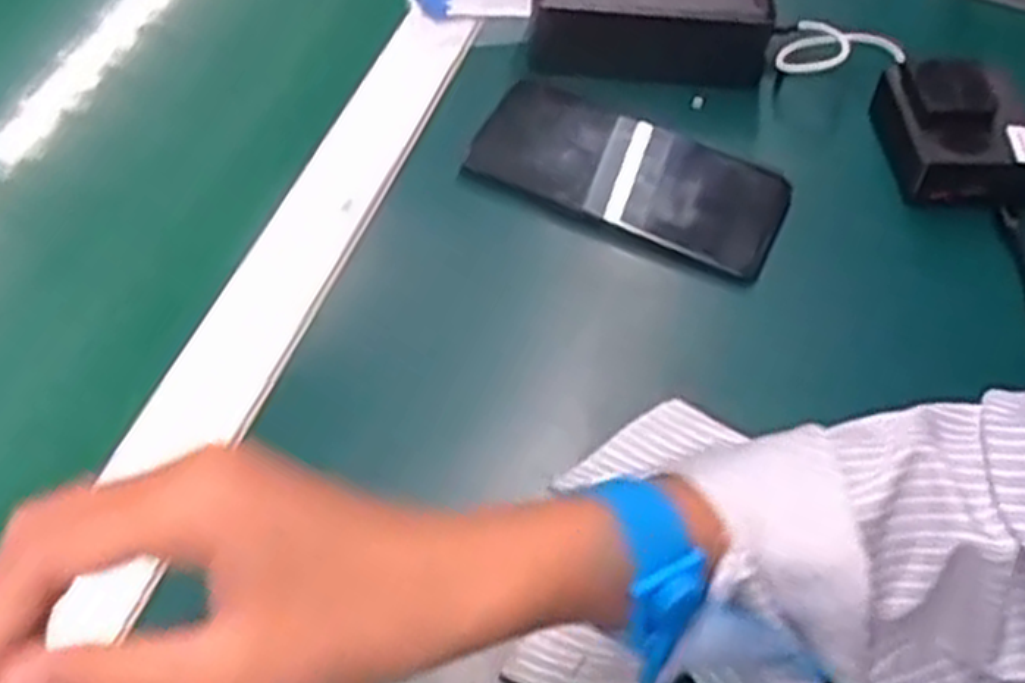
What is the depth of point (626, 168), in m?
0.57
